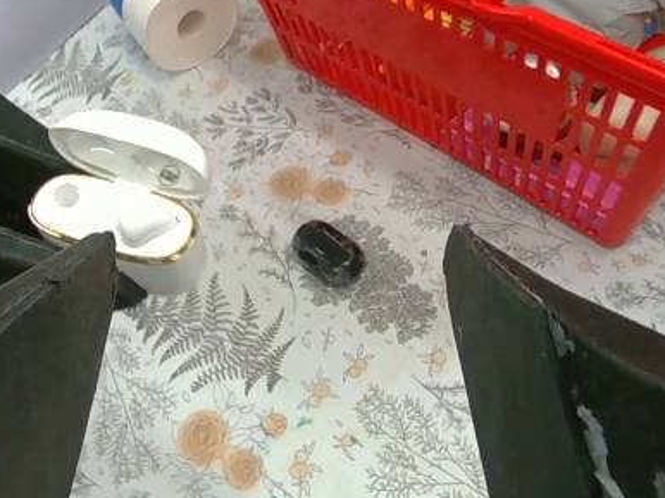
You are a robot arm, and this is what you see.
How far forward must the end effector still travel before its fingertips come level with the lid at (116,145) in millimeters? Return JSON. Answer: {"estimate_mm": 49}
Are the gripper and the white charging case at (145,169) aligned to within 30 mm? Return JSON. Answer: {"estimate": false}
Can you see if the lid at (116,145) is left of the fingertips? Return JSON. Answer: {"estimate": true}
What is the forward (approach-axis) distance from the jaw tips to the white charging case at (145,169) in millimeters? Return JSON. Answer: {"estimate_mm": 47}
